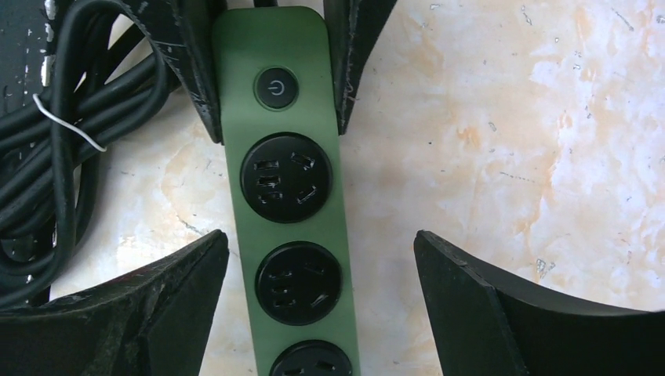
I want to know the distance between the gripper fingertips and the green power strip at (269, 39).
8.3 cm.

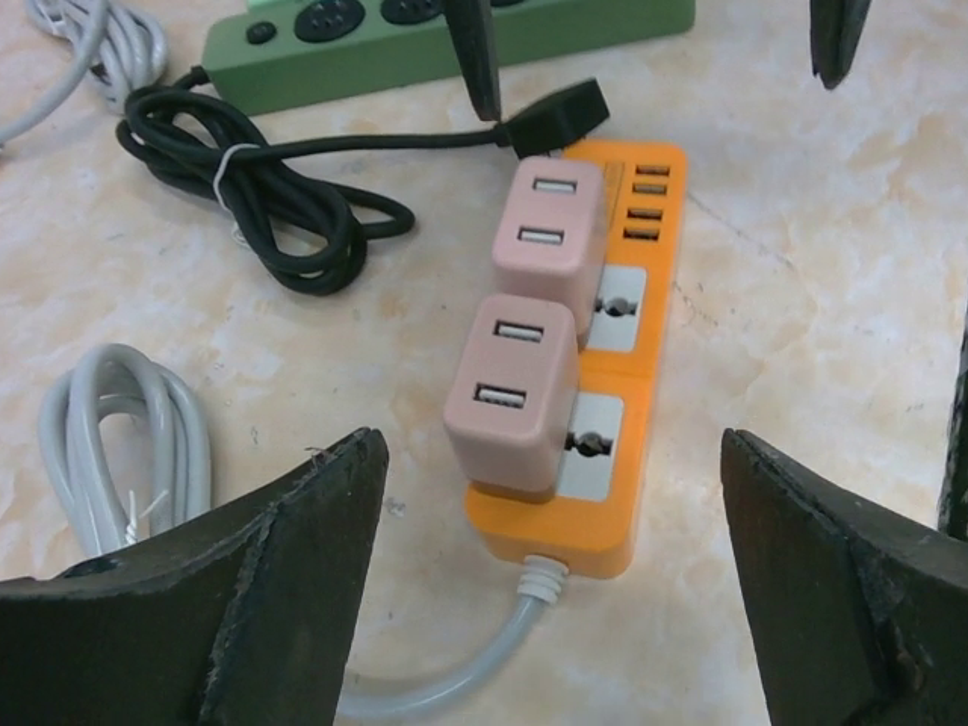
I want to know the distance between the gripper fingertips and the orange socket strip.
4.2 cm.

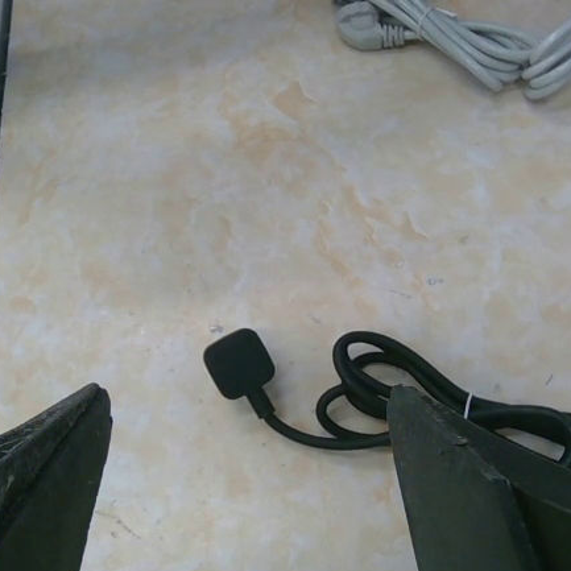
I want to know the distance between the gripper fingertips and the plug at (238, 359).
17.8 cm.

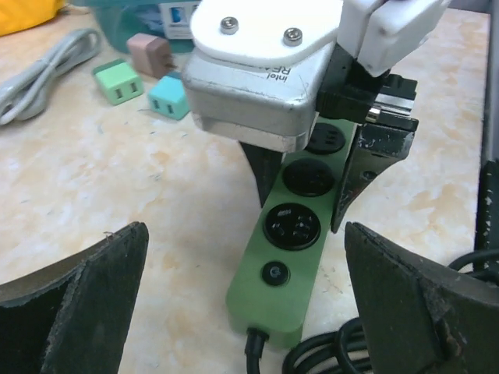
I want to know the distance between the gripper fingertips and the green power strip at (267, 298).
6.3 cm.

